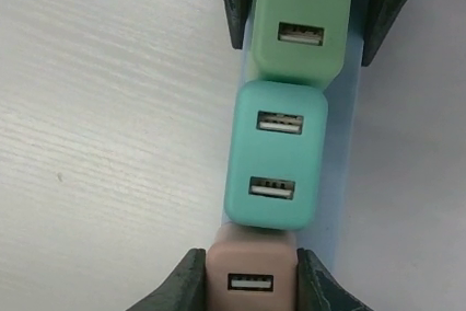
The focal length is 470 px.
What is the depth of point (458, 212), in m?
0.219
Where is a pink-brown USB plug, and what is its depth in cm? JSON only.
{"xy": [253, 252], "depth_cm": 12.5}
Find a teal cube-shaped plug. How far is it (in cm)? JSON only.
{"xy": [282, 110], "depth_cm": 12.8}
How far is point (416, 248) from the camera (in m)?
0.222
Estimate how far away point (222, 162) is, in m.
0.217
